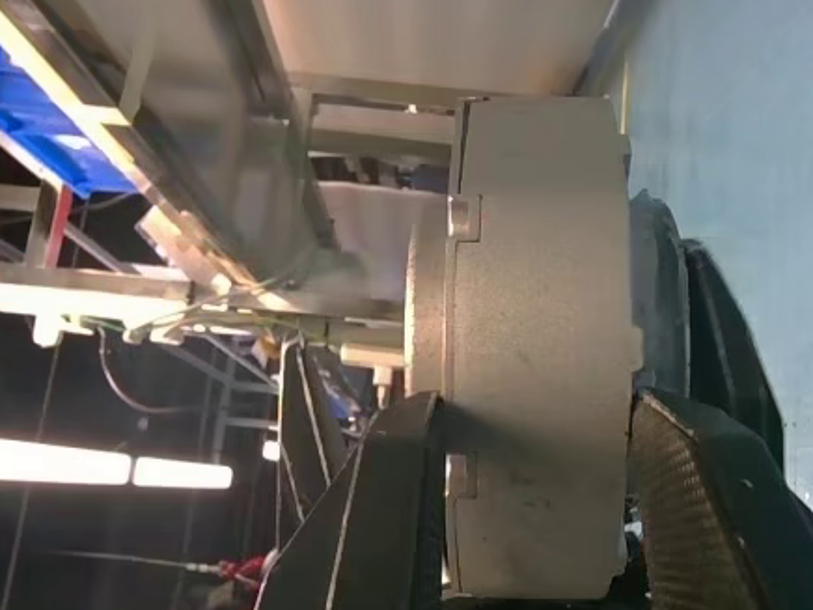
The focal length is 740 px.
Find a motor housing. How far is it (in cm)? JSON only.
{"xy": [547, 349], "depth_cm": 10.0}
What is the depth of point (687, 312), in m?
0.117
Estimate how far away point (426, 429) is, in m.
0.086
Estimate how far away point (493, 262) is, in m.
0.104
